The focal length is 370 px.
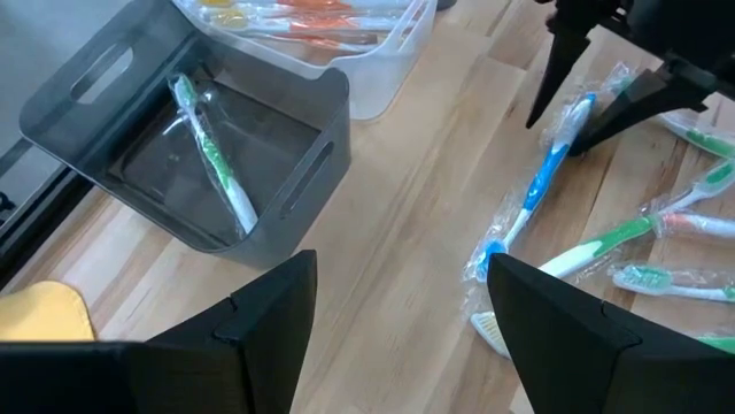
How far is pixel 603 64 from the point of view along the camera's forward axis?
314 mm

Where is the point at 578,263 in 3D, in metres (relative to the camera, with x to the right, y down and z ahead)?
(0.140, 0.036, 0.248)

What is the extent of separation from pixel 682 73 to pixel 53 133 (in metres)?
0.411

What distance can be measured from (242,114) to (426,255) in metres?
0.198

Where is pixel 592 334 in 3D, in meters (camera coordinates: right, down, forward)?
(0.038, 0.021, 0.064)

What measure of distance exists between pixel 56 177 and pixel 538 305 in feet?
1.203

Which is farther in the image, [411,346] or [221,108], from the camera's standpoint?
[221,108]

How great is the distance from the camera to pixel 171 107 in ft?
1.074

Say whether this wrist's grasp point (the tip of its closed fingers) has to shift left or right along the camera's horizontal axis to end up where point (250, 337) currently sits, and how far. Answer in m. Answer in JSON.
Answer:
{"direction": "left", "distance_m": 0.030}

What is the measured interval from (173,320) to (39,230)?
141mm

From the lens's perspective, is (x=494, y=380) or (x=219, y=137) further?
(x=219, y=137)

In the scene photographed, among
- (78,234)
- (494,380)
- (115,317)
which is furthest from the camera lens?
(78,234)

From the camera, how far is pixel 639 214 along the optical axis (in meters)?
0.262

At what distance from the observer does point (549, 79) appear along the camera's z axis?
25.8cm

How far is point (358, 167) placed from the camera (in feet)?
0.979

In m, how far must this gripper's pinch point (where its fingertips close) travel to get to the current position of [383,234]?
0.166

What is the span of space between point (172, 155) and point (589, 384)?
0.331 m

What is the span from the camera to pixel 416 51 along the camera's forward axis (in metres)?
0.311

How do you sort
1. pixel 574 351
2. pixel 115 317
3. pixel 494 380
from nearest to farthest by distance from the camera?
pixel 574 351 → pixel 494 380 → pixel 115 317

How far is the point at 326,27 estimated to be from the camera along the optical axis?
0.314 meters

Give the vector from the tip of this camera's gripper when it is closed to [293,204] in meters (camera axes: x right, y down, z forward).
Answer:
(-0.058, -0.023, 0.122)

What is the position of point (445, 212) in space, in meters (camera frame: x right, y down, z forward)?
(0.056, 0.001, 0.278)

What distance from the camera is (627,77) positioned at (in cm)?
29.4

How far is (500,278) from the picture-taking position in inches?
3.83

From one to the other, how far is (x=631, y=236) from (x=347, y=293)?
199 mm

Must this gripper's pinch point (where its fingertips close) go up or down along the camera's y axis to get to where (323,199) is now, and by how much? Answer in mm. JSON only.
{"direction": "up", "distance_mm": 27}

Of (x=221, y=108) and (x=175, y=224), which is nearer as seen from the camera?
(x=175, y=224)
